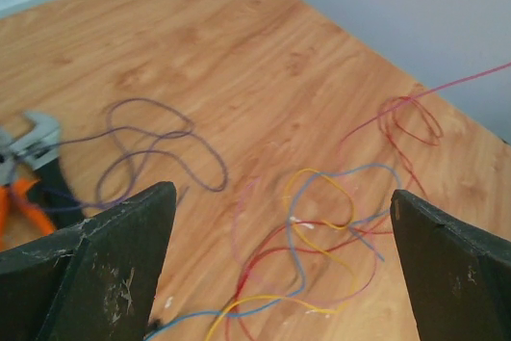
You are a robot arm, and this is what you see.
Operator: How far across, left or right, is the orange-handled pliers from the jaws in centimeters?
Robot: left by 22.8 centimetres
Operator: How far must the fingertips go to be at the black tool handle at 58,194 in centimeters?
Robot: 26.5 centimetres
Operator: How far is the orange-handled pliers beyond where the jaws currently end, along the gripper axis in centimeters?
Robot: 8.5 centimetres
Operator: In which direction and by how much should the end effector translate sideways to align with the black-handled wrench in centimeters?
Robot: left by 22.8 centimetres
